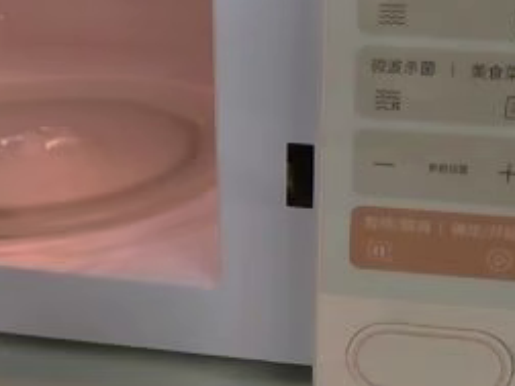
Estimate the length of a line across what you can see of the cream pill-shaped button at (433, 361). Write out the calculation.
Real size: about 5.8 cm
Endpoints: (346, 354), (511, 369)
Apparent size = sqrt((511 - 346)^2 + (369 - 354)^2) = 166 px
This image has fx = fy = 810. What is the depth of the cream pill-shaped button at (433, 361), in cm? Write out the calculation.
Depth = focal length * real size / apparent size = 810 * 5.8 / 166 = 28.3 cm
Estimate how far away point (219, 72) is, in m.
0.257
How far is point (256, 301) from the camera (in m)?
0.299
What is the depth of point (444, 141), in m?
0.251
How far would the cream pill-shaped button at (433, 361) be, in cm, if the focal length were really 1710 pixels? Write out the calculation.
Depth = focal length * real size / apparent size = 1710 * 5.8 / 166 = 59.7 cm
